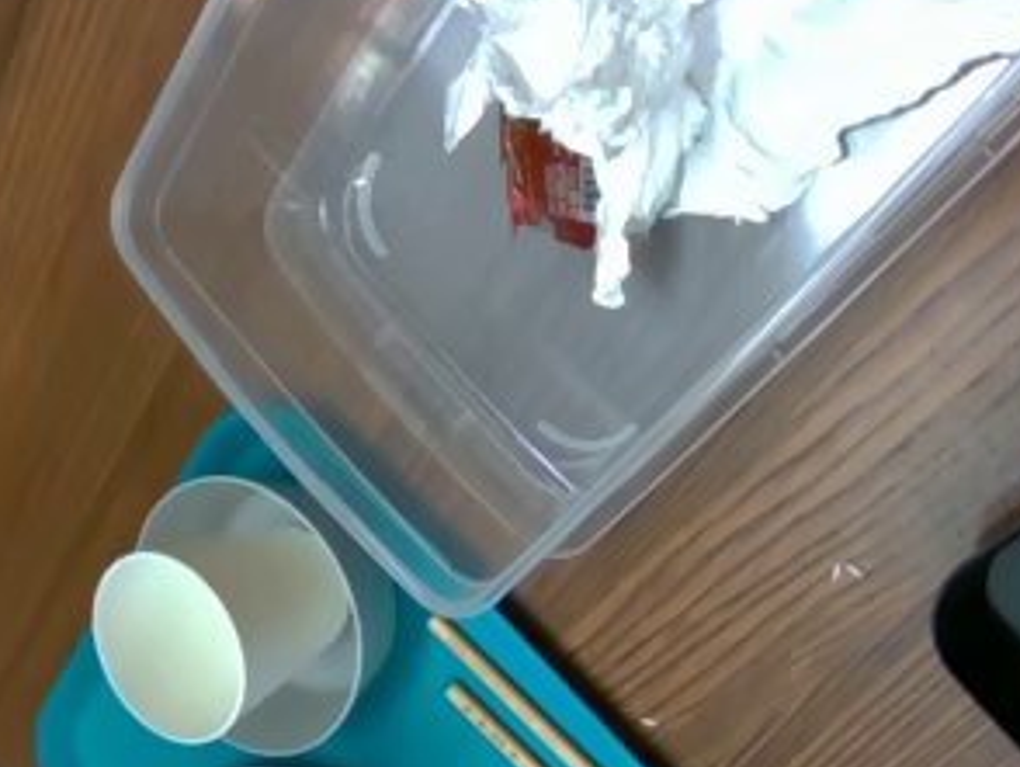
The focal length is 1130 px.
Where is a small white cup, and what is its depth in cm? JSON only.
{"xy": [223, 609], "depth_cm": 41.0}
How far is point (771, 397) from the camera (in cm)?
38.0
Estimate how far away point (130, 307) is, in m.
0.529
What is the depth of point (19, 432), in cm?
59.2
